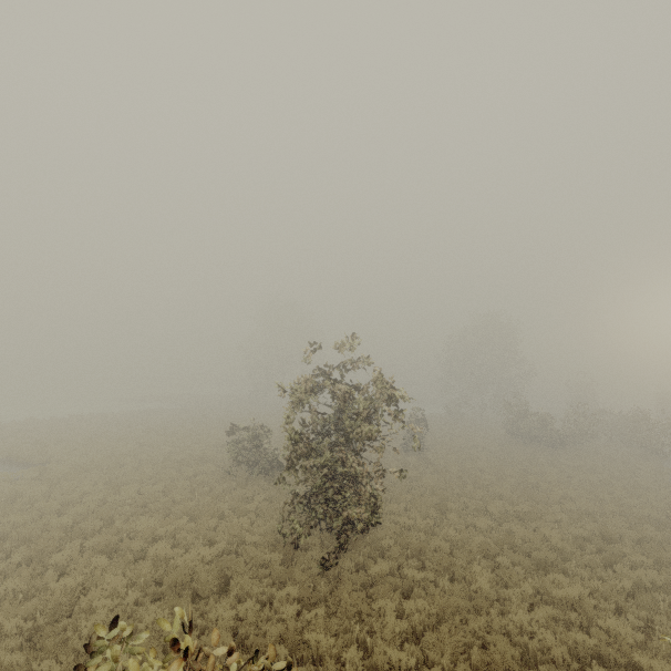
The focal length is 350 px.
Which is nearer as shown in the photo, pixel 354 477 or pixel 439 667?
pixel 439 667

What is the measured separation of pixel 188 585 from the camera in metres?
9.69

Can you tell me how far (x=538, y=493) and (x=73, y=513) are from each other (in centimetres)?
2135

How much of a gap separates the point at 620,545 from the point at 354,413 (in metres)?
11.4

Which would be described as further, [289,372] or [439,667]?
[289,372]

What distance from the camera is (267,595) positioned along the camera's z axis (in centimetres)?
921

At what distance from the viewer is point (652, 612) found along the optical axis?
907 centimetres

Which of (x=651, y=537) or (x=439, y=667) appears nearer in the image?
(x=439, y=667)

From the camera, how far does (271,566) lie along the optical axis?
10.1m

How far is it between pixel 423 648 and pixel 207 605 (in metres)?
5.40

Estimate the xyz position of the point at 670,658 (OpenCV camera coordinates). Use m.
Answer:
(7.27, 7.03, 7.57)

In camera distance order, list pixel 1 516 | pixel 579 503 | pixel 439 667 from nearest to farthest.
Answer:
pixel 439 667, pixel 1 516, pixel 579 503

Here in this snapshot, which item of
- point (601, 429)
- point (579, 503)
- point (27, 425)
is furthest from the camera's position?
point (601, 429)

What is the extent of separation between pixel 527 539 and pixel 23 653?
1396 centimetres

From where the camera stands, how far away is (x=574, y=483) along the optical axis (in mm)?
20387

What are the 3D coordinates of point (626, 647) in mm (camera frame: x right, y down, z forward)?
(6249, 6721, 7511)

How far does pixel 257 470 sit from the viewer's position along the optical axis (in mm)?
18063

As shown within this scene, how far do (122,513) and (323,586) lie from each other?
900 cm

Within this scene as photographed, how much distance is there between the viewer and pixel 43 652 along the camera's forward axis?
6737mm

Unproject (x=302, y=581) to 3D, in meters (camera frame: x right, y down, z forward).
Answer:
(-0.89, 6.76, 9.66)

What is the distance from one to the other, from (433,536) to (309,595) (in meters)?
6.48

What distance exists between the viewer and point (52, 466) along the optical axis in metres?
18.8
